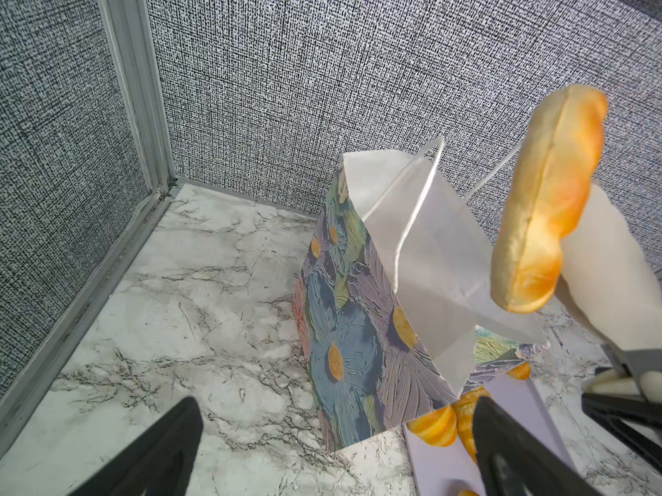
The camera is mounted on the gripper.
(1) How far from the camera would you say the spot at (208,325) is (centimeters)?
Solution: 40.2 centimeters
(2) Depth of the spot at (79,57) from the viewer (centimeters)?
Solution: 35.5 centimeters
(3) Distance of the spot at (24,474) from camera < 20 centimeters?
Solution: no
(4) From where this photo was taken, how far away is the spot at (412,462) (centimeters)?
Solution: 35.8 centimeters
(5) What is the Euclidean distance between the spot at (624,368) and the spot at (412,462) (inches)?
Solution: 11.2 inches
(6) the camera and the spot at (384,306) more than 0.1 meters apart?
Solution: yes
